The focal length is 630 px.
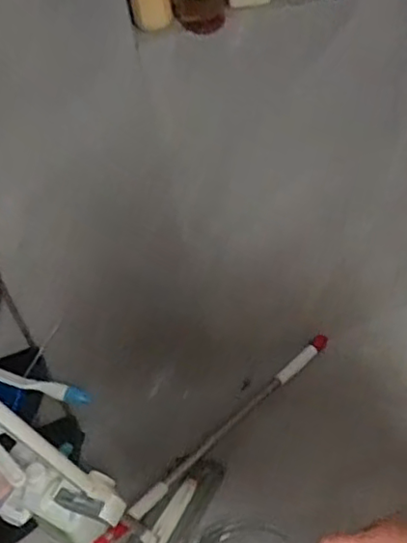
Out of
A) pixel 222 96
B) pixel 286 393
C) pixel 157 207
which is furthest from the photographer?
pixel 286 393

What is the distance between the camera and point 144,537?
1.358 metres

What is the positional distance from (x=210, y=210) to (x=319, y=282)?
441mm

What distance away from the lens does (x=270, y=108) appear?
1.436 m

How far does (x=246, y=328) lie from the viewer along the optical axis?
179.6 cm

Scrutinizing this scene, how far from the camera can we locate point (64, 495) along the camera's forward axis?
1233mm

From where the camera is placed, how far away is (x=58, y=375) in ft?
5.564

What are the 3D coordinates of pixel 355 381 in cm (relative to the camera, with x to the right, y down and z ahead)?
(42.9, 31.1, 171.7)

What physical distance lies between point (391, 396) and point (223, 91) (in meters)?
0.907

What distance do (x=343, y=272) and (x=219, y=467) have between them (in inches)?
26.17

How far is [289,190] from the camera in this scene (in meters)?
1.651

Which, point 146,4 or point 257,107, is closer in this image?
point 146,4

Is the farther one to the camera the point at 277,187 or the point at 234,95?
the point at 277,187

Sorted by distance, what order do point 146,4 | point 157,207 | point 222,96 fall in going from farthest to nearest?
1. point 157,207
2. point 222,96
3. point 146,4

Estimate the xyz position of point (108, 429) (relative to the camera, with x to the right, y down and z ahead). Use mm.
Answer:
(-253, 427, 1683)

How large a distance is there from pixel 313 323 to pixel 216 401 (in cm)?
41.8

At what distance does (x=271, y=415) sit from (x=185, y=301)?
397 mm

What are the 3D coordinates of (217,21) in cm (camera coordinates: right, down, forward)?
(2.8, -43.5, 114.9)

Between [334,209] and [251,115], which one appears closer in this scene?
[251,115]

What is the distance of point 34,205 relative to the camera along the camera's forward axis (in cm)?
149.4

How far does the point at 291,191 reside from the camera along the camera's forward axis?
5.458ft

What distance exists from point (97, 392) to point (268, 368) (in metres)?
0.468

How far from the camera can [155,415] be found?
1.739 m
